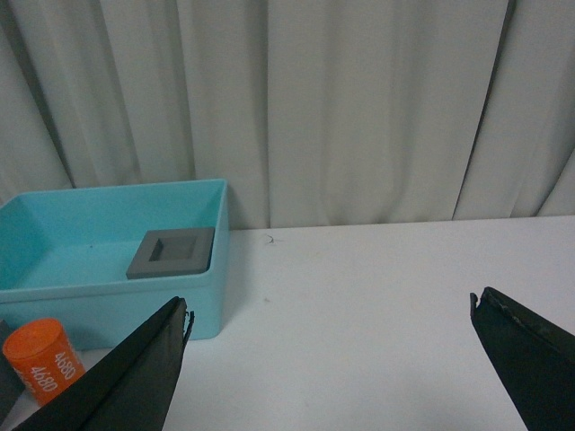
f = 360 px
sideways and up-down gripper shift to the small orange cylinder (centimetres; use signs: + is right and up) = [-22.7, -18.7]
fingertip plane to the small orange cylinder (centimetres) = 13.4
